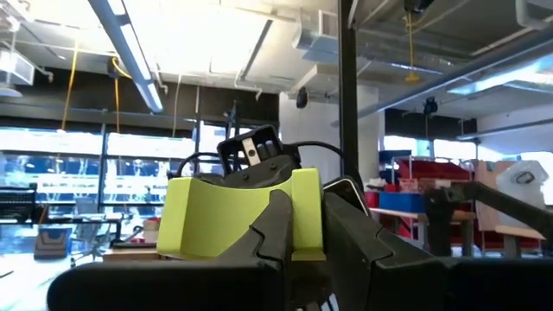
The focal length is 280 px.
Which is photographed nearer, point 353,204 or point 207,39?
point 353,204

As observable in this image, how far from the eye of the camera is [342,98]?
786mm

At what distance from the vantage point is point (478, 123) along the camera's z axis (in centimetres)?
548.0

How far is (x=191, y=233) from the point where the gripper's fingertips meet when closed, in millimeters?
49

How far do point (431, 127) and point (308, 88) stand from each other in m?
2.571

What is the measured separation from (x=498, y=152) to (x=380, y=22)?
3.705m

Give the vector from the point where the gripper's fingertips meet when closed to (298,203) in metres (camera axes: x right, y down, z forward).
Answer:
(-0.003, -0.003, -0.008)

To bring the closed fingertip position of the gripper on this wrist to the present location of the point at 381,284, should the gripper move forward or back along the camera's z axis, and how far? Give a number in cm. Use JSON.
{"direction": "back", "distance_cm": 5.5}

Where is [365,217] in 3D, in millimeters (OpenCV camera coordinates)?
(25, 17, 82)

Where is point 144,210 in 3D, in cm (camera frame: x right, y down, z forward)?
(-210.5, 81.4, 435.6)

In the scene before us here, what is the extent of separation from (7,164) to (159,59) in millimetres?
2689

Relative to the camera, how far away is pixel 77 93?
14.411ft

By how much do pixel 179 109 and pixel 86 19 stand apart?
1.766m

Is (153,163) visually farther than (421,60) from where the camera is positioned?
Yes

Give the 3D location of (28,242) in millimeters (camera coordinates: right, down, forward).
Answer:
(-3692, 1239, 4082)

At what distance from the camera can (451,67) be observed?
3.638 m

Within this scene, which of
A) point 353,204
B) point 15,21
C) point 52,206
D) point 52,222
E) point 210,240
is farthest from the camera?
point 52,206

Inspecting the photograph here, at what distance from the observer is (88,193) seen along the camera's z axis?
13.731 ft

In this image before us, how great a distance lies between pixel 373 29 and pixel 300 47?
86.2 centimetres

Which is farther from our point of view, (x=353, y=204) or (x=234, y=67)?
(x=234, y=67)

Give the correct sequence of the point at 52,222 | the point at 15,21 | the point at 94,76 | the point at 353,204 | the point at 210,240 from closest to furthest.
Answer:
the point at 210,240 < the point at 353,204 < the point at 15,21 < the point at 52,222 < the point at 94,76

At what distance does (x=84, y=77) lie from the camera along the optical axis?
4.453 metres

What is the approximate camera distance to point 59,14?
3.234 meters

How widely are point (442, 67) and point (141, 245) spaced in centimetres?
394.2

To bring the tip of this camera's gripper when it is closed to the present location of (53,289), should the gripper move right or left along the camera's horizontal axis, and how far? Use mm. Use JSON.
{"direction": "left", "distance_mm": 40}

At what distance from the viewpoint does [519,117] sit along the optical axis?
4.835m

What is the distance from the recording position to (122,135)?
4.495 meters
